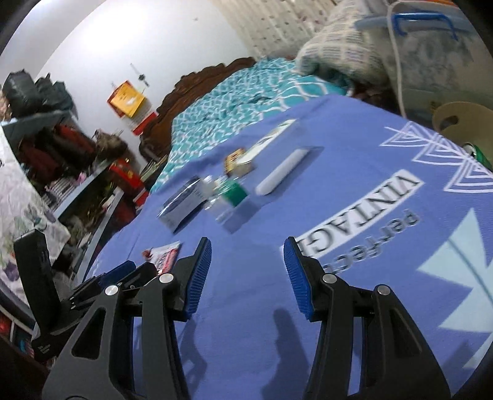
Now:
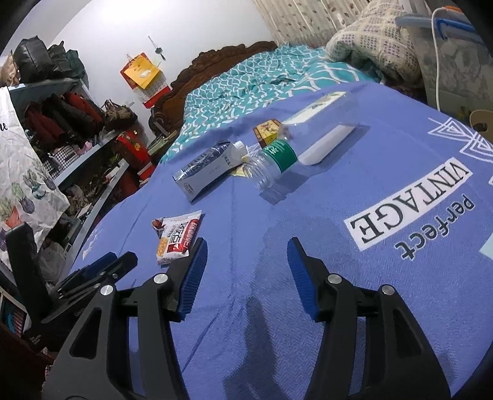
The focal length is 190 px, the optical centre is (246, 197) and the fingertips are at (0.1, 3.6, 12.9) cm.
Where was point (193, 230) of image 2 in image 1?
[173, 257]
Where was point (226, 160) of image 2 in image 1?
[199, 195]
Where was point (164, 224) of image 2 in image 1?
[151, 254]
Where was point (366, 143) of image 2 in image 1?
[316, 168]
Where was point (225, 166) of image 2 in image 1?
[198, 199]
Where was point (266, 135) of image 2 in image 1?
[232, 167]
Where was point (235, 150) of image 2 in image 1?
[205, 185]
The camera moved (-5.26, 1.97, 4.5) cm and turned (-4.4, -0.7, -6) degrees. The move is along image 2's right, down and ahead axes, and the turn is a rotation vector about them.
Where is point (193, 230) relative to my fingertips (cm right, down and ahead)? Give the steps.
In image 1: (173, 257)
Lens distortion: too large to triangulate
Depth by eye ~ 23.9 cm
Right of the camera ~ -6.9 cm
Down from the camera ~ 4.2 cm
From the fingertips = (right, down, depth) - fingertips = (-6.9, 4.2, 23.9) - (0.1, 3.6, 12.9) = (-7.0, 0.6, 11.0) cm
Between the fingers? no
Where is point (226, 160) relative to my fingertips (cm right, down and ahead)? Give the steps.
In image 1: (199, 195)
Lens distortion: too large to triangulate
Depth by eye ~ 31.7 cm
Right of the camera = (x - centre x) * depth / focal length = (226 - 246) * 31.7 / 190 = -3.3 cm
Down from the camera = (y - centre y) * depth / focal length = (160 - 197) * 31.7 / 190 = -6.2 cm
From the fingertips = (right, down, depth) - fingertips = (-3.3, -6.2, 31.7) - (0.1, 3.6, 12.9) = (-3.4, -9.8, 18.8) cm
Between the fingers? no
